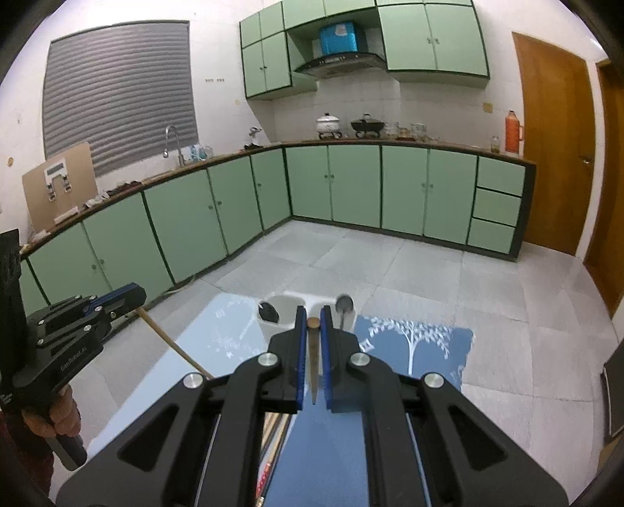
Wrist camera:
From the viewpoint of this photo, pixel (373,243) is 186 cm away.
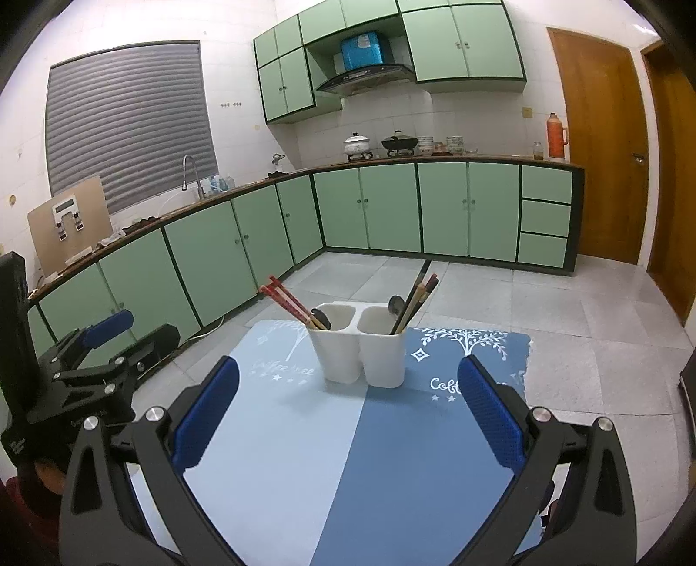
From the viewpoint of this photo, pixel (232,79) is 178 cm away.
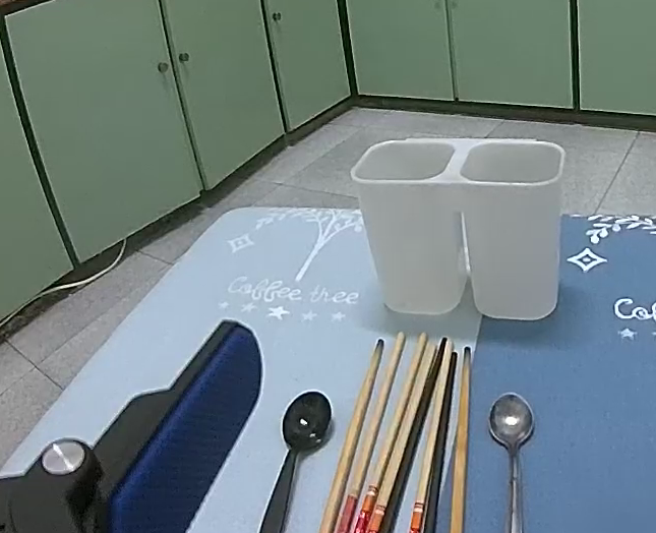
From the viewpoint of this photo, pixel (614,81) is 180 cm away.
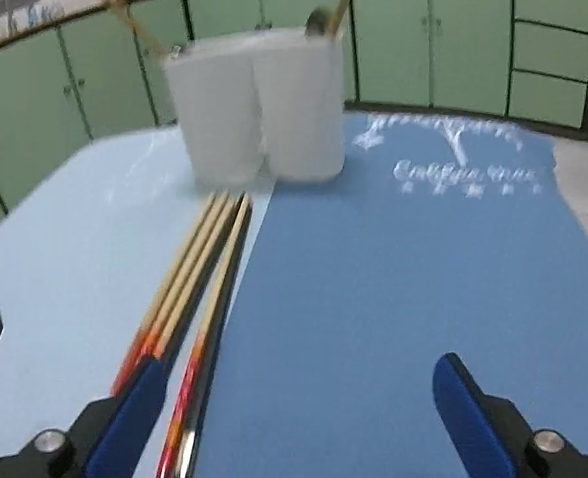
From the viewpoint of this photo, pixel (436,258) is 25 cm away.
